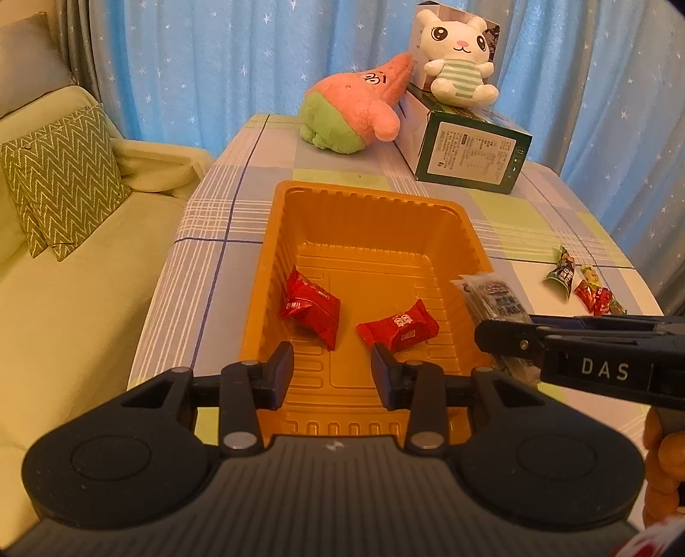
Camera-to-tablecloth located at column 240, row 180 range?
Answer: 17.4 in
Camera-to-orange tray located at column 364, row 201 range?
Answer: 13.4 in
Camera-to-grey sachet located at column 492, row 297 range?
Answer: 7.3 in
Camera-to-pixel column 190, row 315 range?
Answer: 11.0 in
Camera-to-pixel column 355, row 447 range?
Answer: 2.3 in
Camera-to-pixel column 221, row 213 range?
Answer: 15.1 in
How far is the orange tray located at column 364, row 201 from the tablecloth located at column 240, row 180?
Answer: 8.1 in
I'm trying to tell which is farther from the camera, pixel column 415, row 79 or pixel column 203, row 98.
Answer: pixel column 203, row 98
